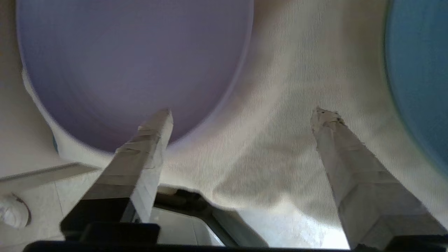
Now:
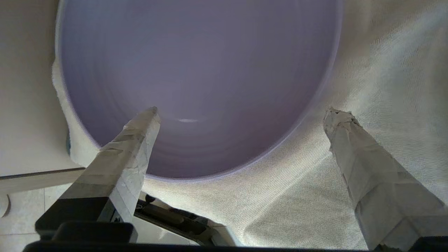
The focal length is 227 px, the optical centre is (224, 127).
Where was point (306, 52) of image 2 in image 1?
[237, 22]
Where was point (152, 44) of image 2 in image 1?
[107, 38]
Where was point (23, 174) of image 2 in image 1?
[19, 175]
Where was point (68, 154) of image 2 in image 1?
[57, 153]
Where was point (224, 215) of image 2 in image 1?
[193, 181]
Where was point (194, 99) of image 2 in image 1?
[151, 83]
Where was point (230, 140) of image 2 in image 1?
[186, 114]
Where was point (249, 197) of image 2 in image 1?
[210, 161]
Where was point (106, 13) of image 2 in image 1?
[59, 15]
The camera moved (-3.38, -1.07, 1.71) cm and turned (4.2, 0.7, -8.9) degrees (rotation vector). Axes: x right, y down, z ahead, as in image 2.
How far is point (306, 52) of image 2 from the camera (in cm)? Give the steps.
Match in image 1: (237, 22)
Lens distortion: small
Corrected for the turn = (237, 22) rotated by (-4.2, -0.7, 8.9) degrees = (248, 45)
Parallax in x = 248 - 306 = -58 px
Pixels from centre = 248 - 224 = 24 px
Depth = (focal length × move right - pixels from centre × move ahead) / parallax = (227 × (-3.38) - 24 × 1.71) / (-58) = (-767.26 - 41.04) / (-58) = -808.3 / (-58) = 13.9 cm
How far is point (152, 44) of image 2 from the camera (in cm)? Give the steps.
Match in image 1: (107, 38)
Lens distortion: small
Corrected for the turn = (107, 38) rotated by (-4.2, -0.7, 8.9) degrees = (120, 40)
Parallax in x = 120 - 152 = -32 px
Pixels from centre = 120 - 224 = -104 px
Depth = (focal length × move right - pixels from centre × move ahead) / parallax = (227 × (-3.38) - (-104) × 1.71) / (-32) = (-767.26 - (-177.84)) / (-32) = -589.42 / (-32) = 18.4 cm
